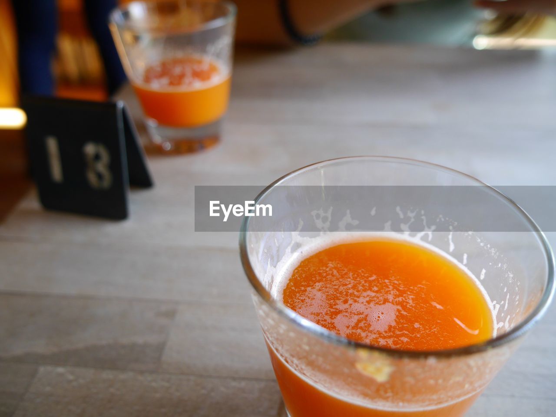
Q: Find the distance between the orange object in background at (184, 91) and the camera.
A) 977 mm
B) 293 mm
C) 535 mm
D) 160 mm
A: C
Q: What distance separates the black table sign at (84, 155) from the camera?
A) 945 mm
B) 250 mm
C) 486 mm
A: C
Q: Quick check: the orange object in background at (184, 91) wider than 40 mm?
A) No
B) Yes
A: B
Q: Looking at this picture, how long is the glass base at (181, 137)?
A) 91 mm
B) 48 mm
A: B
